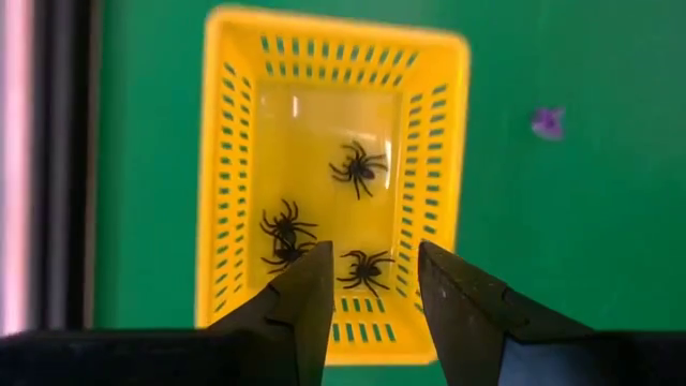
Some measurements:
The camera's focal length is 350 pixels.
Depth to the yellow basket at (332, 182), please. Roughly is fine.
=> 0.20 m
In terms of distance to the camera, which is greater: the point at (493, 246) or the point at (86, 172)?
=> the point at (493, 246)
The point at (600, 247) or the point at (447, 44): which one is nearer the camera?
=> the point at (447, 44)
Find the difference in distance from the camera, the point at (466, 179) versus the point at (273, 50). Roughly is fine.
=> 0.05 m
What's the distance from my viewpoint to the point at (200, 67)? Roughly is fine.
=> 0.19 m
